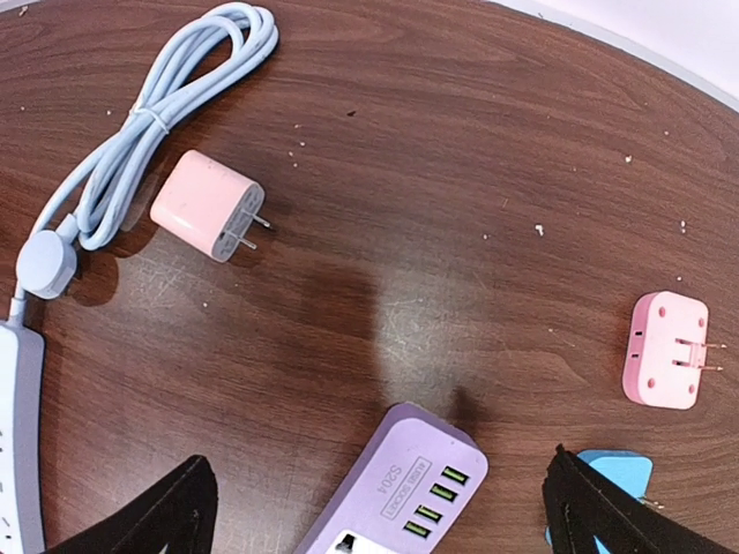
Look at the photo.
Question: How far from pixel column 664, row 152 is pixel column 505, row 262?
(1) 15.2 centimetres (2) 8.4 centimetres
Answer: (1)

Question: Is pixel column 642, row 284 more than 8 centimetres from where the picture was taken?
(1) No (2) Yes
Answer: (2)

Question: From where this photo was taken, how far away is pixel column 113, row 36?
(1) 45.4 centimetres (2) 21.6 centimetres
Answer: (2)

Question: For this image, determine the depth of pixel column 285, row 124.
(1) 20.5 centimetres (2) 10.9 centimetres (3) 38.3 centimetres
Answer: (1)

Question: Next, the distance between pixel column 113, row 36 and pixel column 285, row 124.
(1) 18.1 centimetres (2) 11.0 centimetres
Answer: (1)

Question: Distance of pixel column 367, row 443 from the lens?
(1) 6.2 centimetres (2) 17.9 centimetres (3) 10.5 centimetres
Answer: (2)

Question: If I'm looking through this camera, how far away is pixel column 505, row 262?
(1) 60.6 centimetres (2) 19.6 centimetres (3) 34.5 centimetres (4) 11.1 centimetres
Answer: (2)

